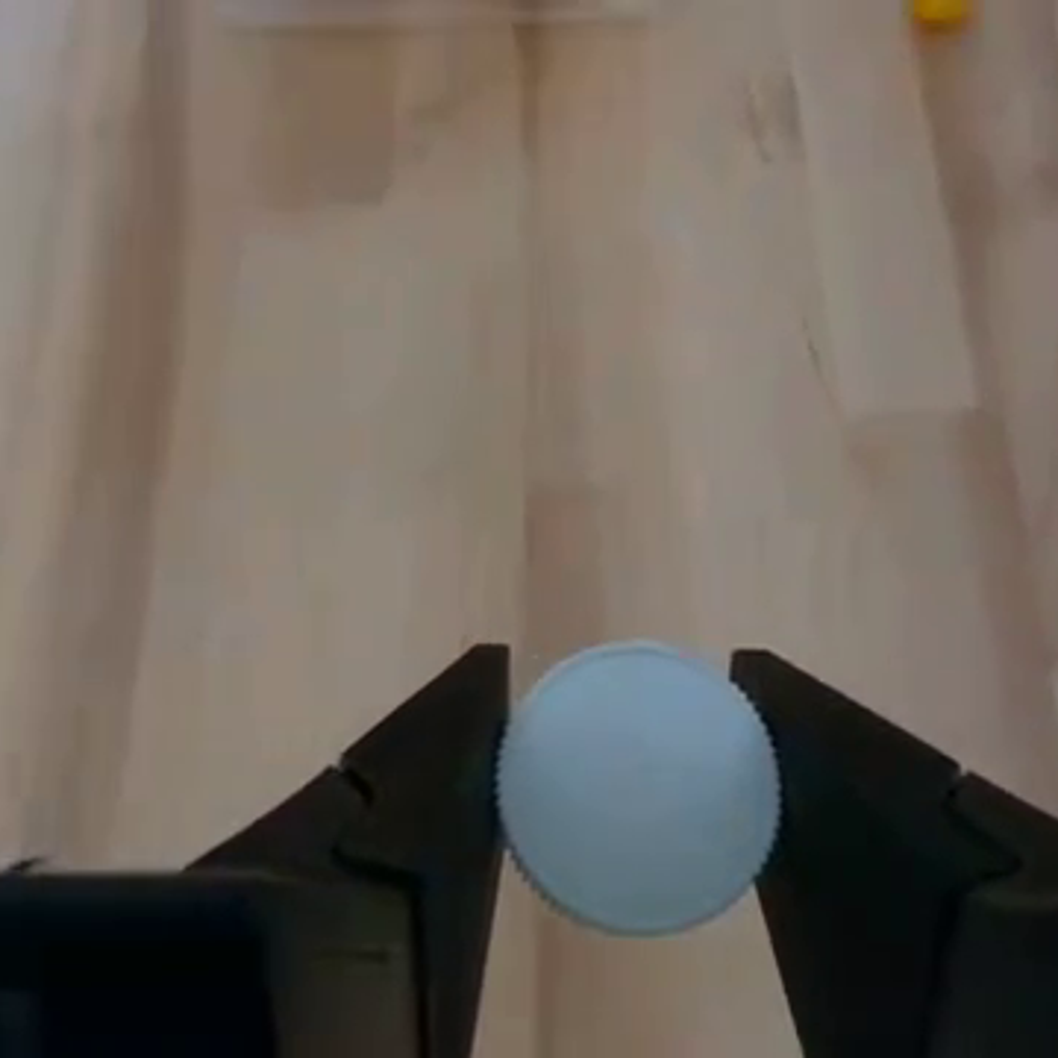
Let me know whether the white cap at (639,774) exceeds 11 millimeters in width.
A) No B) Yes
B)
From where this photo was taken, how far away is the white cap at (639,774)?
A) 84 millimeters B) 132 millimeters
A)
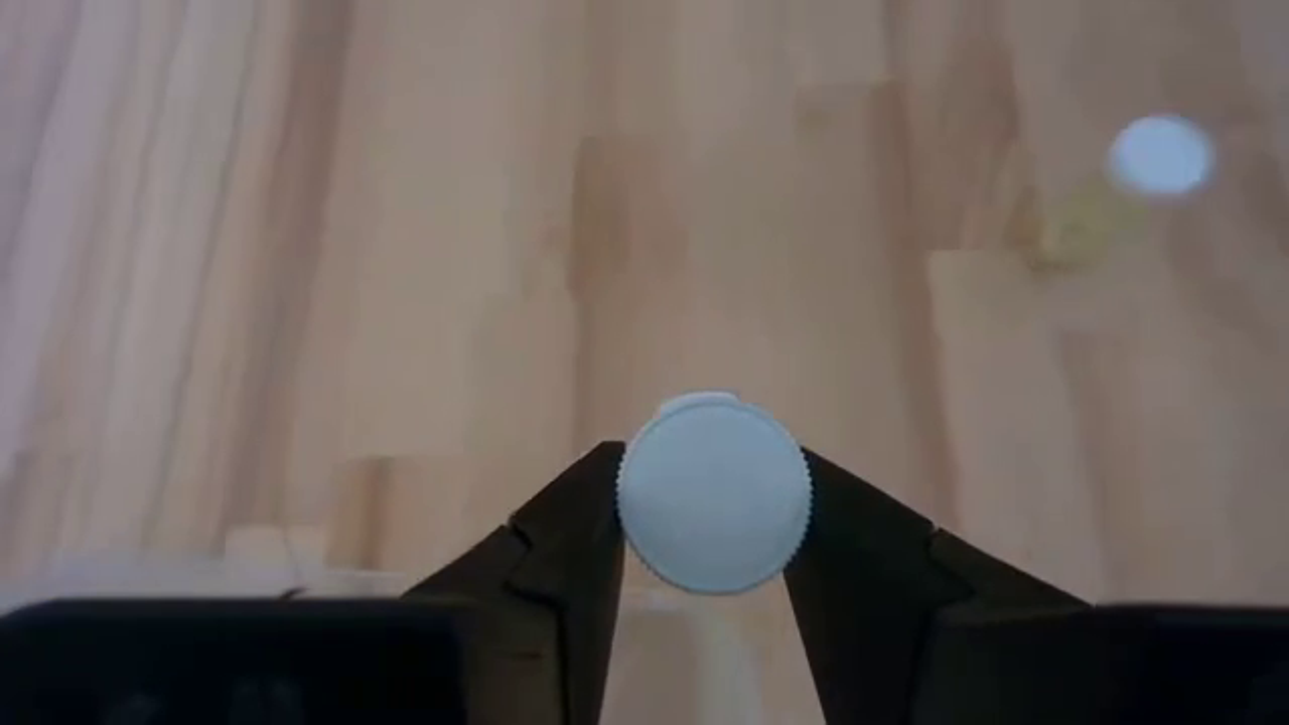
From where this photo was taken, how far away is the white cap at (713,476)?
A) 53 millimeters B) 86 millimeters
B)
